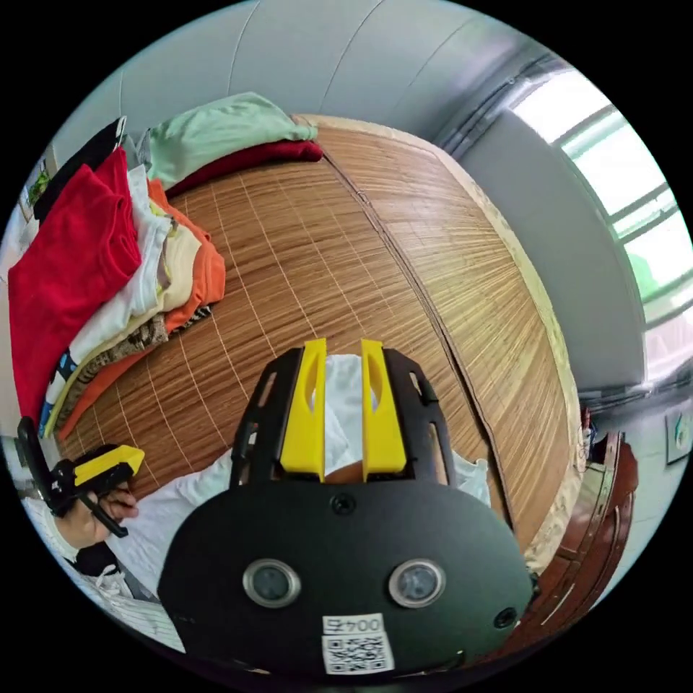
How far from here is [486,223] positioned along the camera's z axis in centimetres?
55.0

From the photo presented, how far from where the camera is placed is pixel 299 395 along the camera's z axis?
0.269ft

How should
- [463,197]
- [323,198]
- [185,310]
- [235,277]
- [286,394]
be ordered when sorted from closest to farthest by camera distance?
[286,394]
[185,310]
[235,277]
[323,198]
[463,197]

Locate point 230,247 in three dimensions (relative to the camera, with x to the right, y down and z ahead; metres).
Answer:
(-0.177, -0.157, 0.248)

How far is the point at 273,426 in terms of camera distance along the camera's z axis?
7.0cm

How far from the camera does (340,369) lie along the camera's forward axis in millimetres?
244

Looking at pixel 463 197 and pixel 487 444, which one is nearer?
pixel 487 444

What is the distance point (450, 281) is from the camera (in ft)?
1.243

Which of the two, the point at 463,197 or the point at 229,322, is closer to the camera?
the point at 229,322

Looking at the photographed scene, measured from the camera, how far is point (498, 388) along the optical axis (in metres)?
0.370

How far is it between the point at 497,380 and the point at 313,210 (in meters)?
0.512

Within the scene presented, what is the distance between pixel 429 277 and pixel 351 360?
243 mm

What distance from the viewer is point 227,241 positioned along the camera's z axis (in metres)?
0.248

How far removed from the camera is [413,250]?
35.9cm

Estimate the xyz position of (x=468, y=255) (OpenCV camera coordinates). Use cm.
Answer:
(31.3, -25.2, 43.3)

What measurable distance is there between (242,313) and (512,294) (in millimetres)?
712

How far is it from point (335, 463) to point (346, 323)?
18.9cm

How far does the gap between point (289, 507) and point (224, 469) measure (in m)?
0.217

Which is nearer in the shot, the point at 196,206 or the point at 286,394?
the point at 286,394

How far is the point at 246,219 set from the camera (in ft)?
0.861

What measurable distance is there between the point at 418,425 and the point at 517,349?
0.577 metres

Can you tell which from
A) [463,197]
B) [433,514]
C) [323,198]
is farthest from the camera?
[463,197]

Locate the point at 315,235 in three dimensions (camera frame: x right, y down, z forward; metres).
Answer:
(-0.053, -0.190, 0.294)
